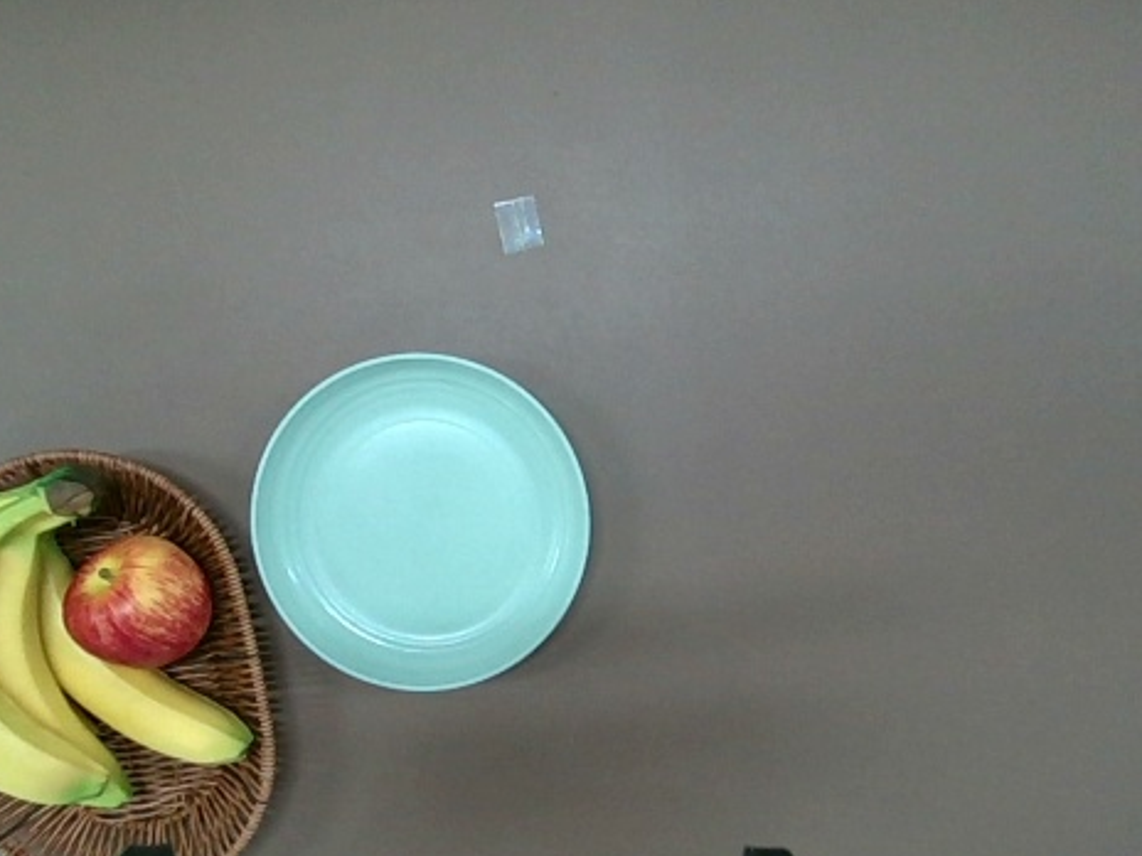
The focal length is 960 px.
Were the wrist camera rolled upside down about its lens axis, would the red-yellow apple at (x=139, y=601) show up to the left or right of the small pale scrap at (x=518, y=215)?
right
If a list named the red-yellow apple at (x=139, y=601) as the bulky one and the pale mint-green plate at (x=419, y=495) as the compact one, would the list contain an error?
yes
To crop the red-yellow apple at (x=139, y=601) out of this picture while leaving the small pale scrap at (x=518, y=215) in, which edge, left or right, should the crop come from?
left
